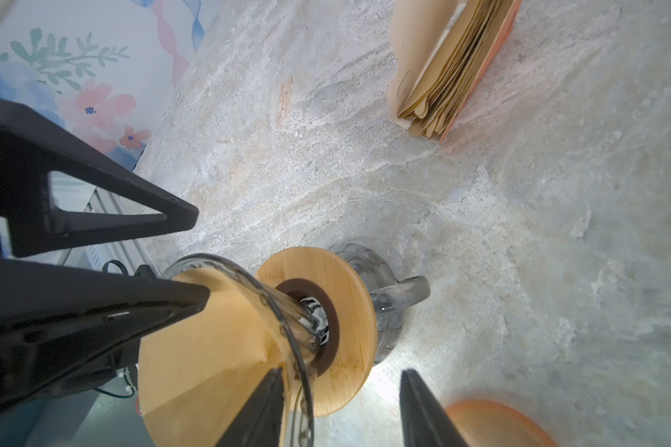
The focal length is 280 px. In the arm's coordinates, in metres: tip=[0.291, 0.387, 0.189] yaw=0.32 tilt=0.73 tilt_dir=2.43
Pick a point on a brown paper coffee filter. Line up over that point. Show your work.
Brown paper coffee filter: pixel (207, 356)
Going straight down, the gripper lands at: (420, 311)
Offset right in the image: about -0.093 m
Offset up in the image: about -0.008 m
Image right, in the arm's axes = (cos(yaw), sin(yaw)) = (cos(0.32), sin(0.32)) = (0.949, 0.315)
Image up, in the arm's axes = (-sin(yaw), cos(yaw)) = (-0.315, 0.949)
Move = offset right * image right + offset up * image up = -0.093 * (0.949, 0.315) + (-0.008) * (-0.315, 0.949) = (-0.086, -0.037) m
Goal = tip + move = (0.291, 0.387) + (-0.086, -0.037) = (0.205, 0.350) m
Distance to move = sqrt((-0.086)^2 + (-0.037)^2) = 0.094 m
Lined up before the move (within 0.02 m)? 0.094 >= 0.02, so no
